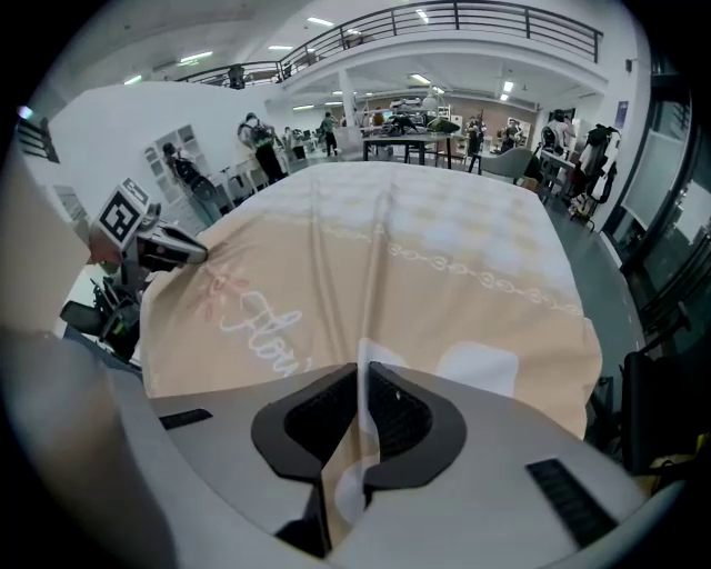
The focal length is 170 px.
**How far off is the surface at (453, 199) from the surface at (252, 245)? In meters, please. A rough figure will do. Tell me briefly.**
0.34 m

**How far off is the surface at (507, 285) from the surface at (280, 288)? In meters, please. A rough figure will do. Tell me briefly.**
0.23 m

**How far off is the surface at (299, 196) from the surface at (289, 222)? In meters, please. A rough figure will do. Tell me briefly.**
0.12 m

